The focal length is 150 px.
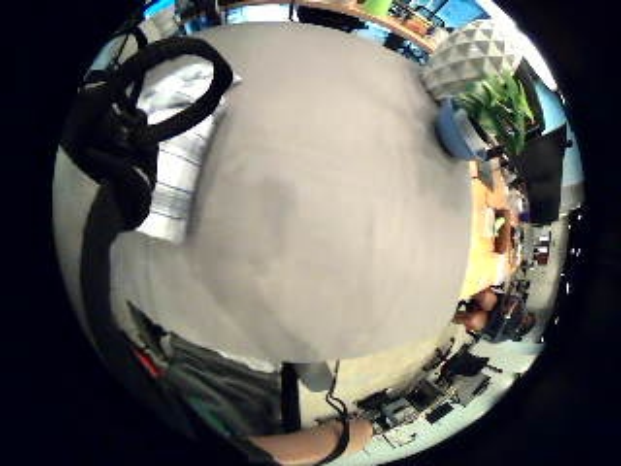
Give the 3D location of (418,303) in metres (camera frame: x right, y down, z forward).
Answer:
(0.196, 0.172, 0.215)

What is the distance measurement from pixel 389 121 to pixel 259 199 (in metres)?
0.283

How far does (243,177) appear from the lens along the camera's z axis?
0.208m

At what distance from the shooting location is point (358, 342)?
19.4 centimetres

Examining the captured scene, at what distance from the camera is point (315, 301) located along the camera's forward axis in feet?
0.656

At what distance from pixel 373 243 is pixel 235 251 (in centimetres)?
20.4

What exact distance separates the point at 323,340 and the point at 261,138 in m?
0.341

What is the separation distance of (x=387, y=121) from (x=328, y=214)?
22.3 cm

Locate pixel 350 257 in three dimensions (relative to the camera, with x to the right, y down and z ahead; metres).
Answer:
(0.054, 0.066, 0.212)

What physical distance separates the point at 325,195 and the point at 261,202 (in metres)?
0.093

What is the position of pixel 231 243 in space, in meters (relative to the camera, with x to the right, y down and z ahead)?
(-0.117, 0.045, 0.196)

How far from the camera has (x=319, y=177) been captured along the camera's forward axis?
0.721 feet

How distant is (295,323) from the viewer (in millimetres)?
193

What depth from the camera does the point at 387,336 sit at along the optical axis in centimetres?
19.9

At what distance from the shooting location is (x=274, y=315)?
19.1 cm

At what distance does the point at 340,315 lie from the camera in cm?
20.1

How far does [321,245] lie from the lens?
210 millimetres

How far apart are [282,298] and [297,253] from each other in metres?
0.071
